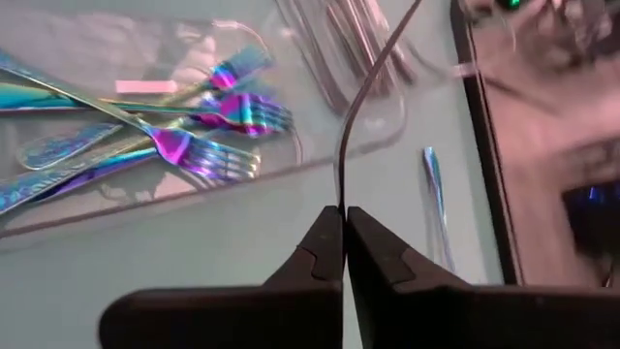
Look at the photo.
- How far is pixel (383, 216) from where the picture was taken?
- 29.6 centimetres
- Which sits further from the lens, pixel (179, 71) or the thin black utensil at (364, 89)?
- the thin black utensil at (364, 89)
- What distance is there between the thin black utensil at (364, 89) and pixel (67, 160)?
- 26.1 centimetres
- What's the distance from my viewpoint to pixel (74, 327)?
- 16.7 centimetres
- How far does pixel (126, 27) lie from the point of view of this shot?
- 22.3 centimetres
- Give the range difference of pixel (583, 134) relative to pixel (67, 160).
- 236.6 centimetres
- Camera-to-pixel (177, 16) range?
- 24.6 centimetres
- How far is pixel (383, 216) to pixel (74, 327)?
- 23.8 centimetres
